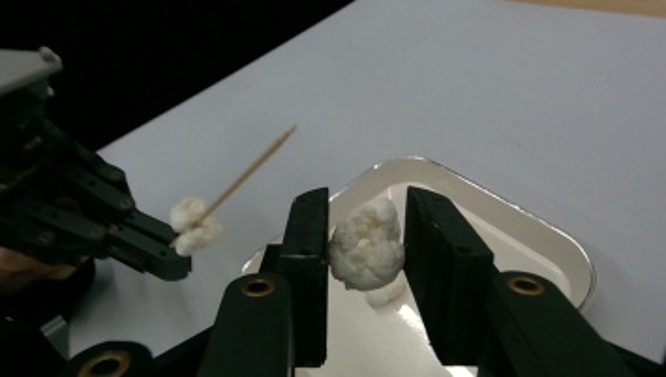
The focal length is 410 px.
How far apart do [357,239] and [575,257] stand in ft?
0.477

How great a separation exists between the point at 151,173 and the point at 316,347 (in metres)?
0.389

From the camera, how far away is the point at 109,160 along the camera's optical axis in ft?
1.572

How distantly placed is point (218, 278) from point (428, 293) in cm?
22.0

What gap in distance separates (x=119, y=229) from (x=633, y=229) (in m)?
0.263

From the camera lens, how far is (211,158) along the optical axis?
40.1cm

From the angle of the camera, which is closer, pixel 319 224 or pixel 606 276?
pixel 319 224

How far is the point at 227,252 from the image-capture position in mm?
293

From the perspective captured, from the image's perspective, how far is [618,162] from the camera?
237 mm

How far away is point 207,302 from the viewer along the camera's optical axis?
26.3cm

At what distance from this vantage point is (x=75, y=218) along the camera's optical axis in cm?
20.3

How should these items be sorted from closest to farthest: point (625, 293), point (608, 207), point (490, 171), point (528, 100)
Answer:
1. point (625, 293)
2. point (608, 207)
3. point (490, 171)
4. point (528, 100)

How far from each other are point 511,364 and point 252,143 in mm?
358

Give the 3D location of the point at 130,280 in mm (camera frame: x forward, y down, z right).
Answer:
(306, 69, -153)

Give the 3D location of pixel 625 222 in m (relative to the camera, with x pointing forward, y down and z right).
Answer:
(0.208, 0.017, 0.151)

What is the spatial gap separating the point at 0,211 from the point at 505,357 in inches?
8.92

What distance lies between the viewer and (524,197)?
241 mm

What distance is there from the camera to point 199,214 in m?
0.205

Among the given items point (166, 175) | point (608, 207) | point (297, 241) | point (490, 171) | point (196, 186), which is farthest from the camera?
point (166, 175)

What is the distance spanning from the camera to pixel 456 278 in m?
0.071

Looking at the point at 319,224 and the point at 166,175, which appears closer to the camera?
the point at 319,224

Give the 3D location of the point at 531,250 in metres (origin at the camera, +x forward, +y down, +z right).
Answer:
(0.210, 0.032, 0.103)

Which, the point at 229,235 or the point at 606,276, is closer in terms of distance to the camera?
the point at 606,276
